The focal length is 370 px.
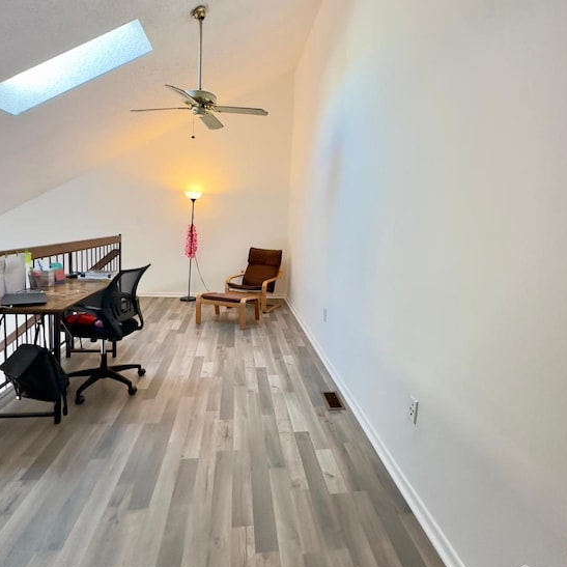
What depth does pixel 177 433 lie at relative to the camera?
7.79ft

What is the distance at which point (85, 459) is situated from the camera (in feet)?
6.91

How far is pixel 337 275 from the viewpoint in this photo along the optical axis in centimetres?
316

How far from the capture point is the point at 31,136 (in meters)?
3.65

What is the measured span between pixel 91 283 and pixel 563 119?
3.18 m

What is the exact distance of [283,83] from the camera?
570cm

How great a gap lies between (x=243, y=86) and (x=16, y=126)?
3.13 metres

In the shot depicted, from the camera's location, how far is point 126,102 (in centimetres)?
397

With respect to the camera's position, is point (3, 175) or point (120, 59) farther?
point (3, 175)

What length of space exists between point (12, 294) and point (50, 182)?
3.62 meters

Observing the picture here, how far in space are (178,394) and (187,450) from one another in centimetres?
73

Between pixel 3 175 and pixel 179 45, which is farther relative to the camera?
pixel 3 175

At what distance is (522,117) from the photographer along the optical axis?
1.11 m

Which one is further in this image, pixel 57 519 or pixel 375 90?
pixel 375 90

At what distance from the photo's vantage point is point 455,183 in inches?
57.9

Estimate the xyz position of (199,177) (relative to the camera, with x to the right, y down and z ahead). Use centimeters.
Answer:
(-136, -173, 597)

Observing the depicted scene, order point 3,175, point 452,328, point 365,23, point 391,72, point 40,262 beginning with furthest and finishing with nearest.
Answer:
point 3,175, point 40,262, point 365,23, point 391,72, point 452,328

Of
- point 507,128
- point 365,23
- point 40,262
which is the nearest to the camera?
point 507,128

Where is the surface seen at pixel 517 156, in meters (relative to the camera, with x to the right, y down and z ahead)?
(0.75, -0.41, 1.13)

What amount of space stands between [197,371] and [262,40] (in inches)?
146

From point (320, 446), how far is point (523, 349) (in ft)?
4.87

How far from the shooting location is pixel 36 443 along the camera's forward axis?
2235mm

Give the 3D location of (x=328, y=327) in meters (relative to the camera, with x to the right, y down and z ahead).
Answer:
(0.42, 0.40, 3.49)
